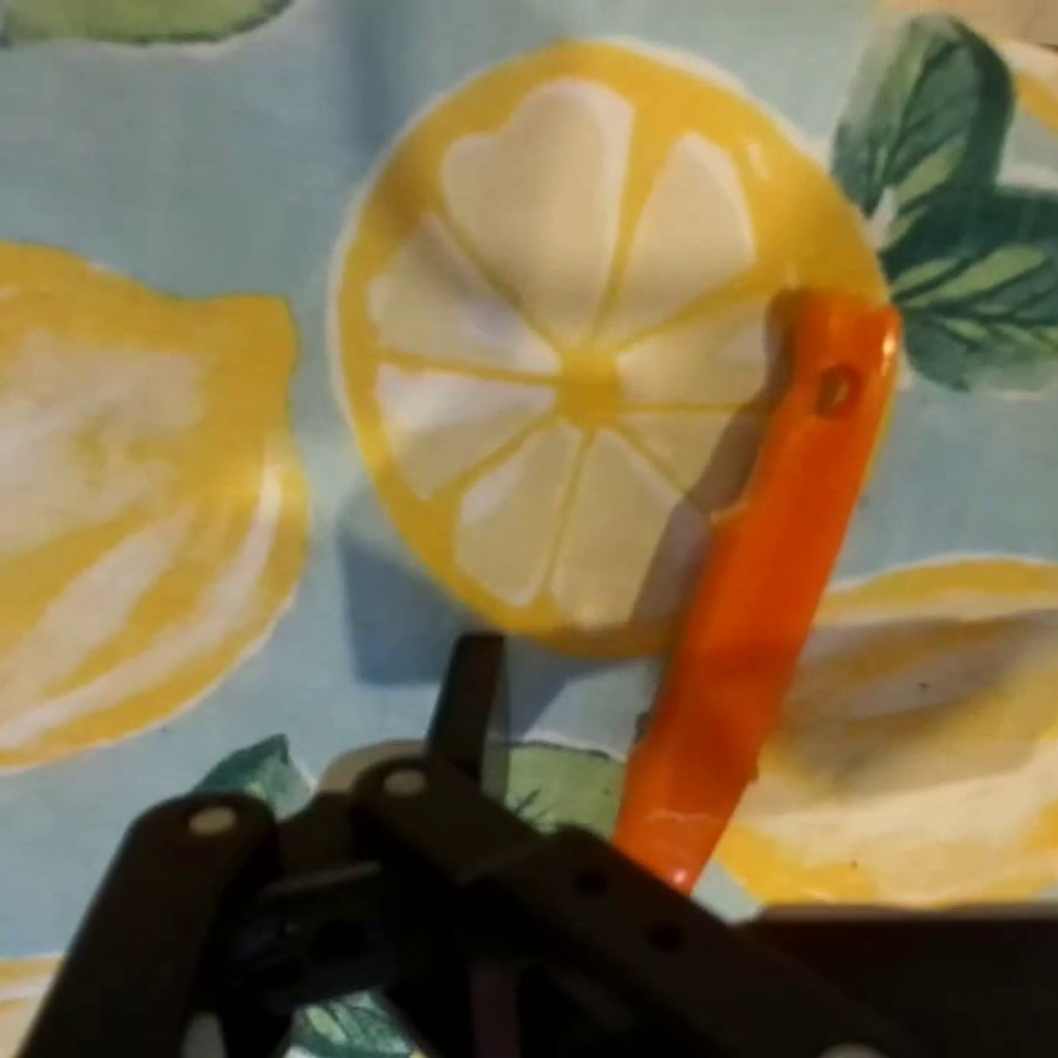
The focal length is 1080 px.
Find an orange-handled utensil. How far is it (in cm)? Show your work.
Pixel: (779, 531)
Endpoints: (702, 569), (814, 609)
Apparent span = √((814 − 702)² + (609 − 569)²) = 119 px
Actual span ≈ 1.7 cm
Distance = focal length × actual span / apparent span = 1080 × 1.7 / 119 = 15.4 cm
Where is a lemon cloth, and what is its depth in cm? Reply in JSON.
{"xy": [218, 365], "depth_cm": 13.9}
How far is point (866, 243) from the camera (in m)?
0.141
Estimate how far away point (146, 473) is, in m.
0.143
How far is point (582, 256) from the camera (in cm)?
13.7
